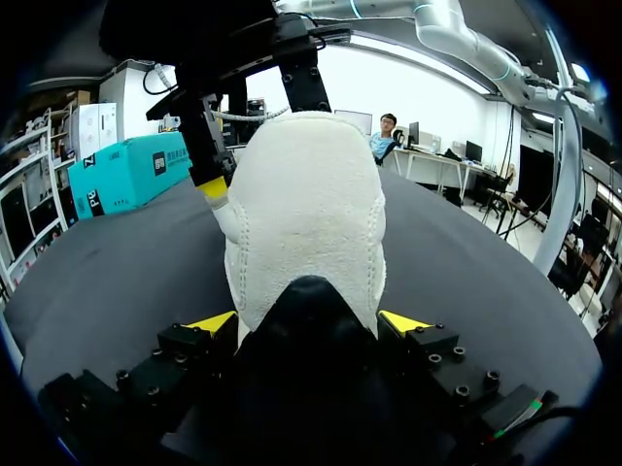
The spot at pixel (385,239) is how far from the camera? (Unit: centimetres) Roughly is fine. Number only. 23
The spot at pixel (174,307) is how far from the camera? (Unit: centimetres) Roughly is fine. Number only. 13
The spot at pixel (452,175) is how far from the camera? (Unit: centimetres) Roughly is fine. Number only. 333
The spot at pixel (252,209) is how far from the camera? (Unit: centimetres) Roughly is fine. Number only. 7
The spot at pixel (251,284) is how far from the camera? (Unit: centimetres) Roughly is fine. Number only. 8
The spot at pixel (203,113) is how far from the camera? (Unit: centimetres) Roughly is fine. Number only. 9
